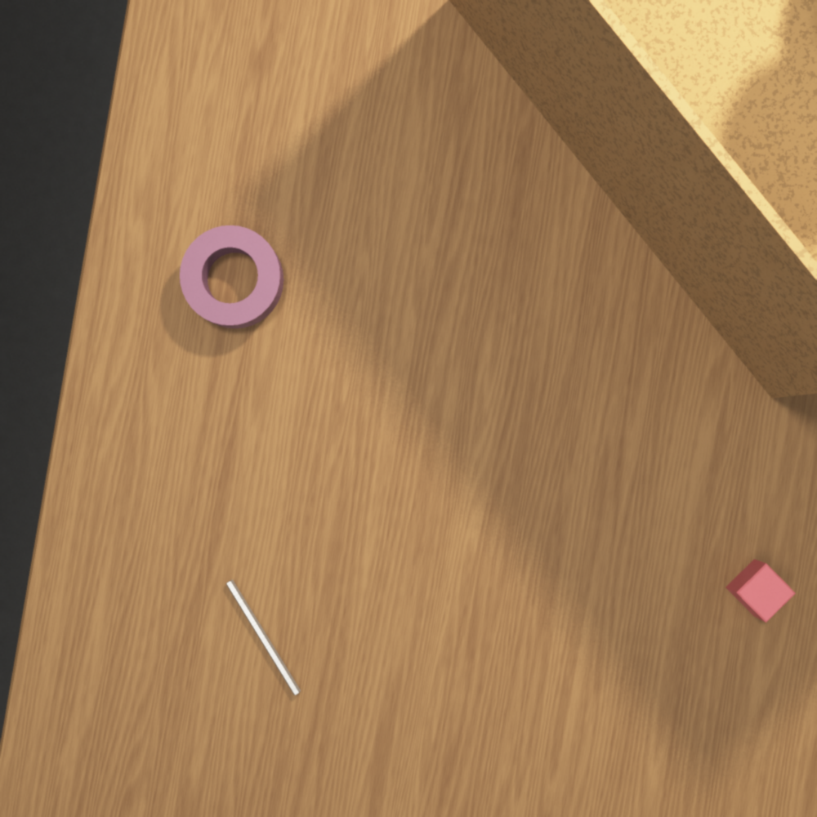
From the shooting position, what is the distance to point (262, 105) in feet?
2.125

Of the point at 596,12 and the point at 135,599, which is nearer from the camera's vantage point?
the point at 596,12

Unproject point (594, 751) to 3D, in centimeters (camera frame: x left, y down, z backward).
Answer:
(-10.7, 19.8, -63.8)

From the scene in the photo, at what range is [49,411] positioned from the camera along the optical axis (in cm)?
143.9

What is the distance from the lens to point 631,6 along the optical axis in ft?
2.120

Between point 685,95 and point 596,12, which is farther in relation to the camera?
point 685,95

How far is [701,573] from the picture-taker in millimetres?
641

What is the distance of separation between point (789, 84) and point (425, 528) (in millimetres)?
335

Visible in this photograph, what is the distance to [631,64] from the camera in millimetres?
487

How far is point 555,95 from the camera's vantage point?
603 mm

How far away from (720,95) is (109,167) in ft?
1.179

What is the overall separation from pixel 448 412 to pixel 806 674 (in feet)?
0.840

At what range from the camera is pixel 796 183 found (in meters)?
0.644

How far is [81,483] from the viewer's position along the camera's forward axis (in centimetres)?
64.2

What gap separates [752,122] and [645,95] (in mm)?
177

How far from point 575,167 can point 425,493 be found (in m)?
0.210

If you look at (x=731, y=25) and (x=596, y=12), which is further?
(x=731, y=25)

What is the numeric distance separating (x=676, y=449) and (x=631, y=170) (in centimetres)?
16.6

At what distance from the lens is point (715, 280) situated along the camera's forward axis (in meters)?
0.587

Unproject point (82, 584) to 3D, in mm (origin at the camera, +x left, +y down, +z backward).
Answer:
(189, 102, -641)

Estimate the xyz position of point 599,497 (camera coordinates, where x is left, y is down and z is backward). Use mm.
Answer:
(-111, 51, -642)
